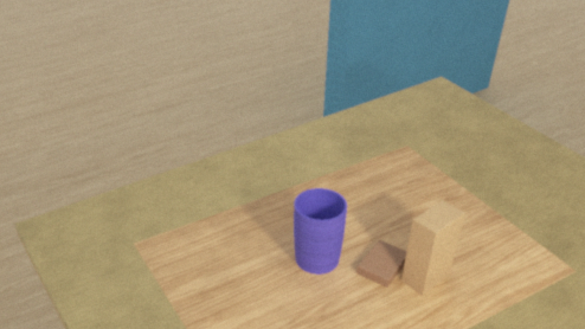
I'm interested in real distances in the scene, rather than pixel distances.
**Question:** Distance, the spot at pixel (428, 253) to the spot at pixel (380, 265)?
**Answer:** About 86 millimeters

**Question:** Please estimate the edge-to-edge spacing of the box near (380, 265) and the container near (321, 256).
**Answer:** About 28 millimeters

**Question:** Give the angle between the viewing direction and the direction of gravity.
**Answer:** About 55 deg

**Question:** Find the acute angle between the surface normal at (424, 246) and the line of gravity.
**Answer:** About 90 deg

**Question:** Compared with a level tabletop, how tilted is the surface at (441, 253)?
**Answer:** About 90 deg

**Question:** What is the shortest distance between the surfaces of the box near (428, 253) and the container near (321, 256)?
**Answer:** About 87 millimeters

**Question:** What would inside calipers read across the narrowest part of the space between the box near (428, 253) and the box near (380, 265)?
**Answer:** About 10 millimeters

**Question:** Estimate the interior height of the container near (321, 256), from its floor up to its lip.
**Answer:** About 96 millimeters

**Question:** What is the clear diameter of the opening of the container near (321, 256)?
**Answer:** About 64 millimeters

